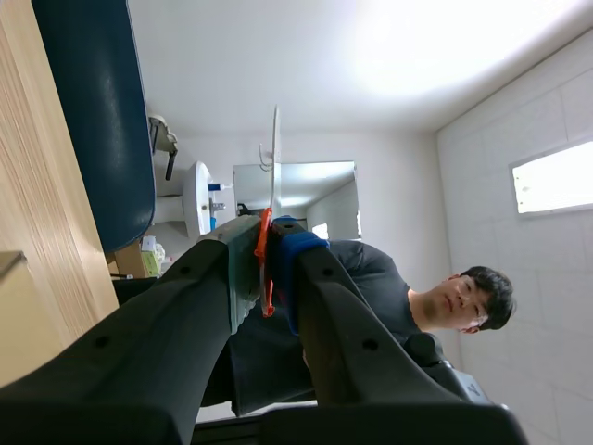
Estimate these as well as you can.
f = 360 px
1. Checking: how far is the point at (214, 317) from my camera right now, in meters? Answer in a sentence.
The camera sees the point at (214, 317) at a depth of 0.09 m.
2. Please verify whether the lens is less than 1 m from the point at (180, 24). Reply YES or NO.
NO
3. Find the depth of the point at (198, 30). I need it in meters. Answer in a sentence.
The camera is separated from the point at (198, 30) by 1.54 m.
4. Estimate how far from the lens the point at (269, 143) is. I need it in meters. Answer in a sentence.
Relative to the camera, the point at (269, 143) sits at a depth of 2.82 m.
5. closest to cam between the point at (75, 257) and the point at (353, 181)? Answer in a sentence.
For the point at (75, 257) versus the point at (353, 181), closer to the camera is the point at (75, 257).
6. How far away does the point at (122, 216) sit from the point where this was shot, in meters? Answer in a sentence.
The distance between the lens and the point at (122, 216) is 0.57 m.
7. Estimate the distance that separates the point at (122, 216) and the point at (214, 317). I need it in meters. Answer in a sentence.
As the crow flies, the point at (122, 216) to the point at (214, 317) is 0.54 m.
